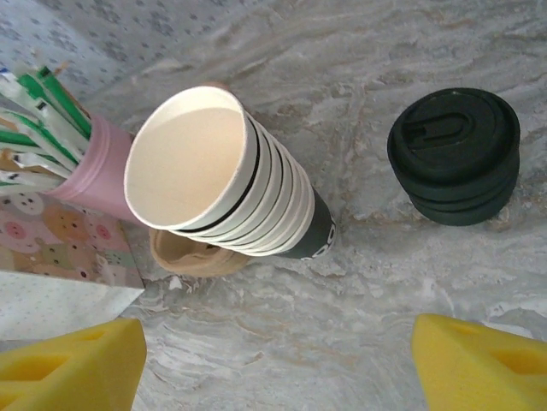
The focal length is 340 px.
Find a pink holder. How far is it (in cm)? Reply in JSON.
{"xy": [94, 186], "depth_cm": 36.2}
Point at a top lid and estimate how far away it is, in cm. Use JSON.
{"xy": [453, 134], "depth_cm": 23.7}
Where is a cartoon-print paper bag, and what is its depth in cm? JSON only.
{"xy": [69, 274], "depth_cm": 37.1}
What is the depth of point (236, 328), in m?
0.376
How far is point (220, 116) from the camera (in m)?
0.212
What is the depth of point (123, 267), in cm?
45.4
